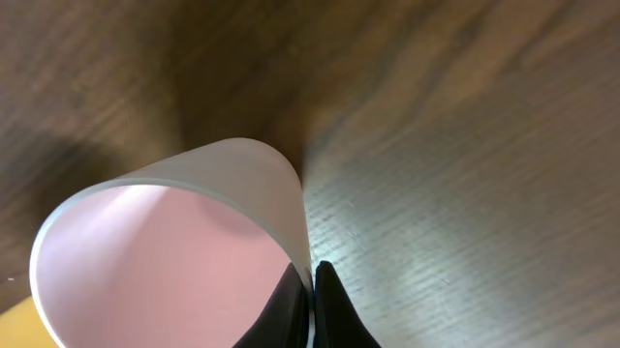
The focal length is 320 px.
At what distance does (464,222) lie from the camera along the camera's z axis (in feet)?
0.525

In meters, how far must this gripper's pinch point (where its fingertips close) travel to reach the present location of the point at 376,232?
0.079

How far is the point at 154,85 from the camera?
0.479 feet

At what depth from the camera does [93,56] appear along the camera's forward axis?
0.469ft

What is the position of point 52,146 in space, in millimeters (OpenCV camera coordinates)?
(-130, -13, 159)

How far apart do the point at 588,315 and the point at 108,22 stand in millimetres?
288

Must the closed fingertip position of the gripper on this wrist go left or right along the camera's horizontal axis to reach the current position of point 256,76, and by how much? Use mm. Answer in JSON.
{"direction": "left", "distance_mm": 23}

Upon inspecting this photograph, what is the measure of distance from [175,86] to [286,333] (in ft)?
0.408

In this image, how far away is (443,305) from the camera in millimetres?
178

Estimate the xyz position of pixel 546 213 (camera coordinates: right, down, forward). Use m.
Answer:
(0.120, 0.020, 0.156)

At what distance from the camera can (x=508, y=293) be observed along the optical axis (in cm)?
17.3

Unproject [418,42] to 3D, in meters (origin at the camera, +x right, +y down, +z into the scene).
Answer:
(0.048, -0.056, 0.134)

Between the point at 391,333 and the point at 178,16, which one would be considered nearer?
the point at 178,16

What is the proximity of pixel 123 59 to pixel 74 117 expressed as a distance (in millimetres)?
41

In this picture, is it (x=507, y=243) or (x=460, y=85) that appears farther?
(x=507, y=243)

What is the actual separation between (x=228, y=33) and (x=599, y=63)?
0.159m

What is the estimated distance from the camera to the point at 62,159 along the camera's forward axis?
0.161 metres

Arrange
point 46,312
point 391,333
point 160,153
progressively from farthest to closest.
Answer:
1. point 391,333
2. point 160,153
3. point 46,312

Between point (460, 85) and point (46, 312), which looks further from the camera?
point (460, 85)

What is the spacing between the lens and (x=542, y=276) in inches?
6.61

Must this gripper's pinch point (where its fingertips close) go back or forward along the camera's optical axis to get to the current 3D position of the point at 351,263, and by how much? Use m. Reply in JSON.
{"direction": "forward", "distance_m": 0.077}

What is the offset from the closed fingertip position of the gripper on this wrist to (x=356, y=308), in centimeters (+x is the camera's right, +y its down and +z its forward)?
(2.9, 4.4, 8.7)

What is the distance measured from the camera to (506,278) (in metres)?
0.170

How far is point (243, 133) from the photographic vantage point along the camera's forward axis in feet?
0.496

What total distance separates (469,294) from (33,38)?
9.97 inches

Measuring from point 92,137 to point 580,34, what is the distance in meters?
0.226

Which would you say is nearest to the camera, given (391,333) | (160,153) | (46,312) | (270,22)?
(46,312)
